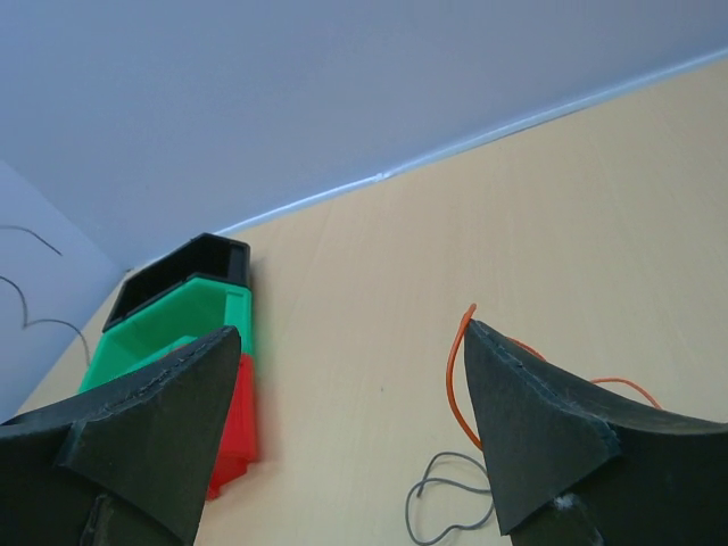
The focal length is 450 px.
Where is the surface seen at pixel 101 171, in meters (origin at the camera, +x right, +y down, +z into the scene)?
(-0.470, -0.187, 0.792)

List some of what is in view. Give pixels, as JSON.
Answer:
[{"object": "grey cable", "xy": [408, 505]}, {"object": "orange cable", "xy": [451, 370]}]

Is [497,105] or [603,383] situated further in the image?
[497,105]

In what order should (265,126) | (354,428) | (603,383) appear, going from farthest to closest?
(265,126) > (354,428) > (603,383)

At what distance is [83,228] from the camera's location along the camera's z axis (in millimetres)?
904

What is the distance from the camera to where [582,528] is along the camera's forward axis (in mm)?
71

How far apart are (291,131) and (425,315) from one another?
399 mm

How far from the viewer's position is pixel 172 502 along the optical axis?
98 mm

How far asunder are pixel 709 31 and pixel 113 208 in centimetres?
94.8

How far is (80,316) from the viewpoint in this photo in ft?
2.81

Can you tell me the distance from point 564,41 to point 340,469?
530mm

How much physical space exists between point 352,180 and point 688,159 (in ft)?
1.46

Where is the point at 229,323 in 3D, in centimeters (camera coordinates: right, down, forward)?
(-14.7, 5.1, 48.4)

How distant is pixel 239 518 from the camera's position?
0.35 metres

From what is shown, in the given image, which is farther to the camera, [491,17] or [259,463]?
[491,17]

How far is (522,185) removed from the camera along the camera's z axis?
0.49 meters

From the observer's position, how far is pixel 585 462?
0.07m

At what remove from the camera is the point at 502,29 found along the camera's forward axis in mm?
531
